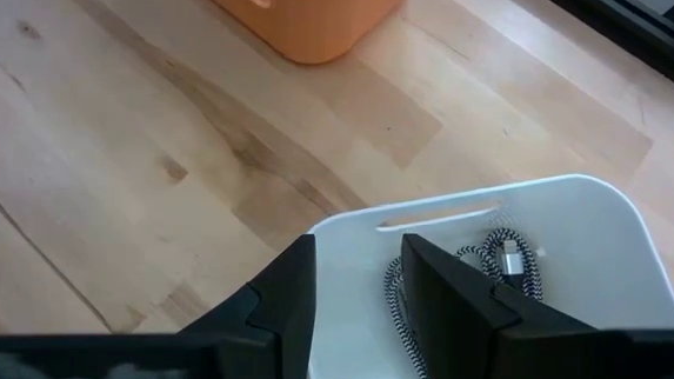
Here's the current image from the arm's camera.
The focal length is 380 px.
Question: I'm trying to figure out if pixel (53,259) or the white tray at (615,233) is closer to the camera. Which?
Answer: The closer one is the white tray at (615,233).

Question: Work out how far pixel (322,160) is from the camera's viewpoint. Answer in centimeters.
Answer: That's 23.4 cm.

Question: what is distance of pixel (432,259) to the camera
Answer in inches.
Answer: Pixel (432,259) sits about 3.6 in away.

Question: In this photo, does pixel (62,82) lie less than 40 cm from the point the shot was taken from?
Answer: Yes

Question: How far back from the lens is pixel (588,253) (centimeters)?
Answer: About 16.9 cm.

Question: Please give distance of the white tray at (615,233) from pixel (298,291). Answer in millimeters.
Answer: Around 144 mm.

